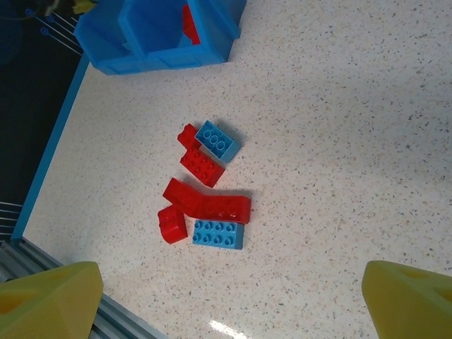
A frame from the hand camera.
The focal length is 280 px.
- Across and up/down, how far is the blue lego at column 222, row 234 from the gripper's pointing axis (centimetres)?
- left by 0.8 cm; down by 14.6 cm
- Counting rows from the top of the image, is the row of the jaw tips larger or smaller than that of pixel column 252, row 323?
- smaller
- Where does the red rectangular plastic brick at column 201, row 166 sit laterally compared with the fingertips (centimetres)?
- left by 3.8 cm
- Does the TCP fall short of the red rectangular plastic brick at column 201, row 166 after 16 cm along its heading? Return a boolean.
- true
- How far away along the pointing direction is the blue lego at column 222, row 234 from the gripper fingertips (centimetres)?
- ~20.1 cm
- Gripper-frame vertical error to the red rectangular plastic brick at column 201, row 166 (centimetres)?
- down by 9.0 cm
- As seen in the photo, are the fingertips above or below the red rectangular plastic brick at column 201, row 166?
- below
